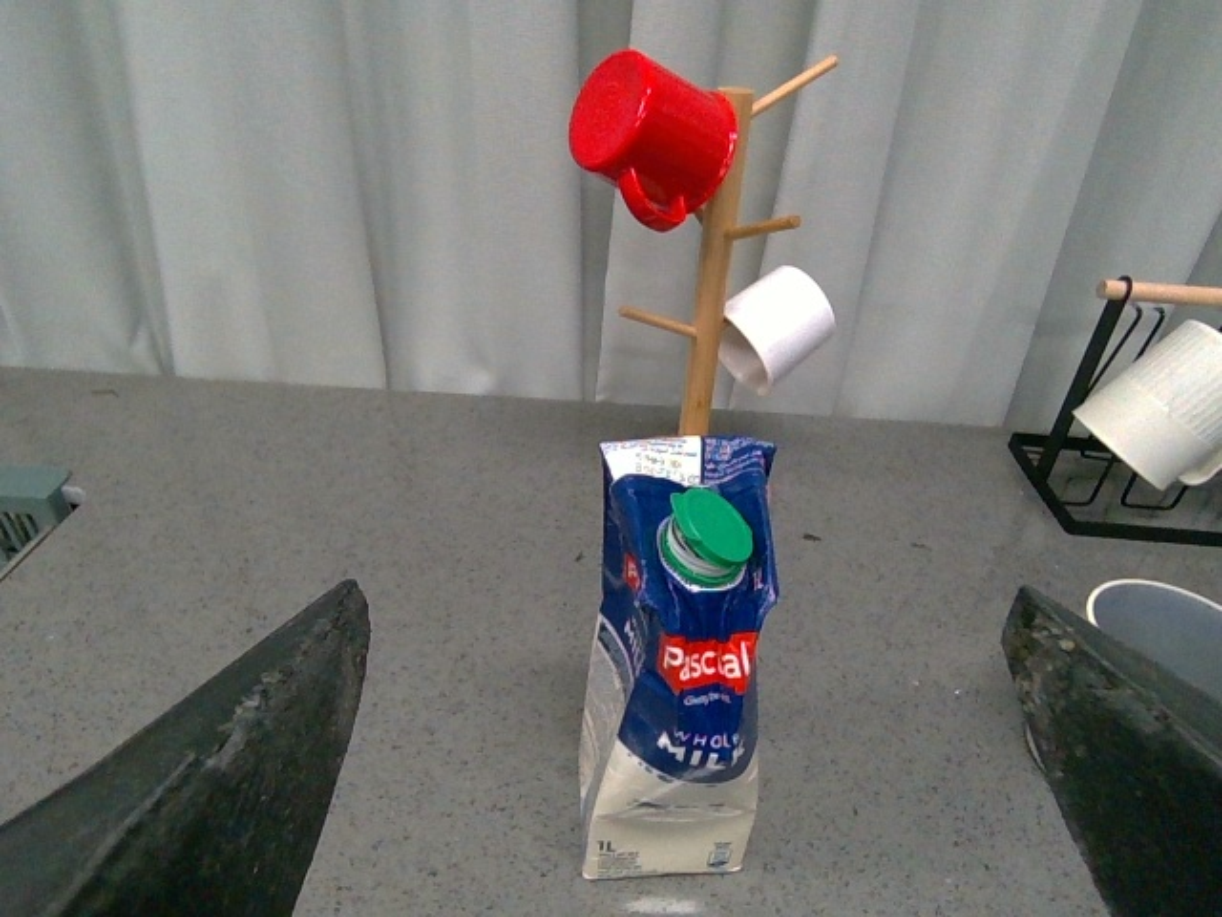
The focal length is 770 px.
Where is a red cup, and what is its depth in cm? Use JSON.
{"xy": [659, 134], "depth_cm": 40.4}
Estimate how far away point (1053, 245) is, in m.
0.624
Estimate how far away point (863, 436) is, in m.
0.693
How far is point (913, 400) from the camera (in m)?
0.711
